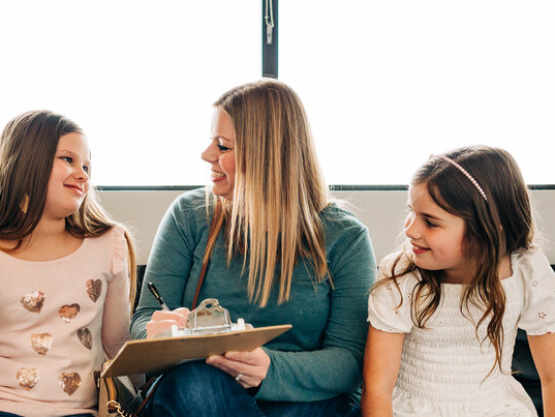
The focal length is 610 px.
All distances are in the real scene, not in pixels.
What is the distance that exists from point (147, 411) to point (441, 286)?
0.68 metres

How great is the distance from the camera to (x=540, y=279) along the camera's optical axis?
1332 mm

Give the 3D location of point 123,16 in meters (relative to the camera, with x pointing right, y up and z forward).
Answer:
(-0.56, 0.69, 2.23)

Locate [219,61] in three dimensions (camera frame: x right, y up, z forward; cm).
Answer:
(-21, 53, 225)

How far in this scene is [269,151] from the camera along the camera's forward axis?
140 cm

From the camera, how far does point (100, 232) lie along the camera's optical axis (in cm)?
141

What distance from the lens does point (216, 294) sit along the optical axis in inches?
53.5

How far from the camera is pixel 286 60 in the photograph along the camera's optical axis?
2261 millimetres

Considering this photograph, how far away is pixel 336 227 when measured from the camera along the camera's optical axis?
1.42 metres

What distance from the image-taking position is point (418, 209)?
1333 millimetres

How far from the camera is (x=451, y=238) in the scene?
1.29 m

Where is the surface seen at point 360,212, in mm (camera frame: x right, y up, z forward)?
(283, -18, 2149)

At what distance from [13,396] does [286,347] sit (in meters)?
0.58

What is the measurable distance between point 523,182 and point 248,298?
650 mm

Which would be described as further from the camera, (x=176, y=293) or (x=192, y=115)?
(x=192, y=115)

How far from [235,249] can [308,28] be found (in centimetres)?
117

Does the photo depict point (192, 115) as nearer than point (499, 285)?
No

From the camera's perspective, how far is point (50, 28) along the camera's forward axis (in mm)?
2190

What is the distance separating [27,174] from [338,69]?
1.30 m

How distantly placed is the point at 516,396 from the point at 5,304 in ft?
3.60
